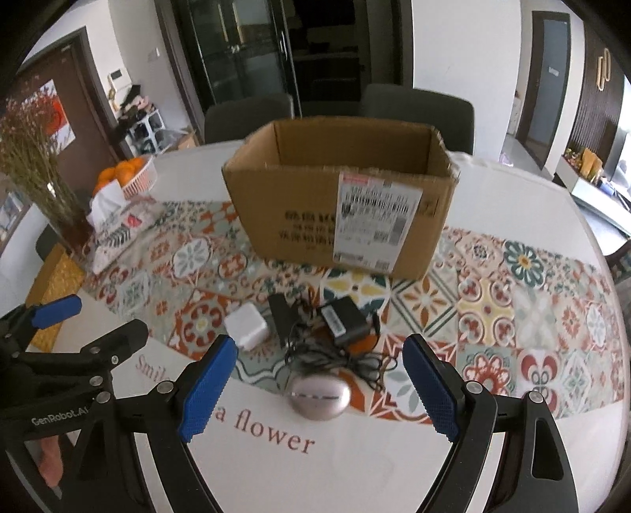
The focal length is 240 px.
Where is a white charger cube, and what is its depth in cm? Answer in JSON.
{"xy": [246, 324], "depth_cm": 26.2}
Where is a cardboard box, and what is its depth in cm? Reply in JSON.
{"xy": [286, 178], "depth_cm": 21.9}
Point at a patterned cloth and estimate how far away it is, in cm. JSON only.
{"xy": [522, 317], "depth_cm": 24.3}
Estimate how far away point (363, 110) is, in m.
0.634
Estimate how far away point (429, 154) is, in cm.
28.0
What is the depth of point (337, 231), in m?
0.259
